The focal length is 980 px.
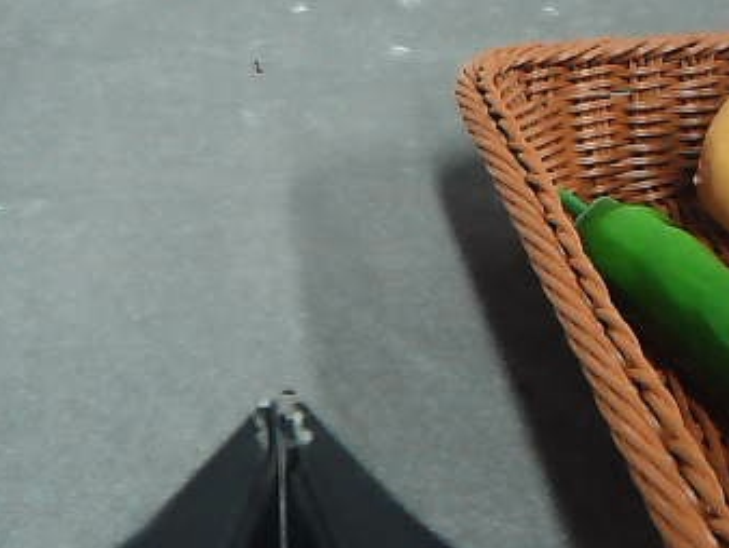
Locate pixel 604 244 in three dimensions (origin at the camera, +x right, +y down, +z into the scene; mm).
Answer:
(74, -9, 312)

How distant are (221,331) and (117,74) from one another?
0.217 metres

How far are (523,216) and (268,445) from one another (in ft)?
0.581

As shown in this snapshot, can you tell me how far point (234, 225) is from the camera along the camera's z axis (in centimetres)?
38.3

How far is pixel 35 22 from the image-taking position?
21.59 inches

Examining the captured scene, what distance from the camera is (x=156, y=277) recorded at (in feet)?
1.162

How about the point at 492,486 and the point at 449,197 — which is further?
the point at 449,197

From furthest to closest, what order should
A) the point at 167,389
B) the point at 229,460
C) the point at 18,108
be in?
the point at 18,108 → the point at 167,389 → the point at 229,460

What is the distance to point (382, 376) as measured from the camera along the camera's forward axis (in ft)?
1.032

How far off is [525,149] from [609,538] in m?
0.116

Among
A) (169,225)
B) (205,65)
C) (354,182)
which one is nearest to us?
(169,225)

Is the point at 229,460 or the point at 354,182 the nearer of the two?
the point at 229,460

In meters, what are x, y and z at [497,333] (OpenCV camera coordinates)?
(0.044, 0.020, 0.334)

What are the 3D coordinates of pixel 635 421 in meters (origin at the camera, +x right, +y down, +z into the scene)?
(0.057, 0.031, 0.214)

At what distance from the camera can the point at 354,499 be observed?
0.337 ft

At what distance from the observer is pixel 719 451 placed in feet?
0.909

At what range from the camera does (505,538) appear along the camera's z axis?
0.871 ft

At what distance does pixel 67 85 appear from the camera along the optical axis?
0.482 metres

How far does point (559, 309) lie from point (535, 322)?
0.300ft

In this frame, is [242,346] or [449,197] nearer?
[242,346]

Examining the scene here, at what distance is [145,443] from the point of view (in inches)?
11.36

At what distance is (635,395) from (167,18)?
0.413 metres

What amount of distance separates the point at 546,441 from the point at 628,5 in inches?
14.00
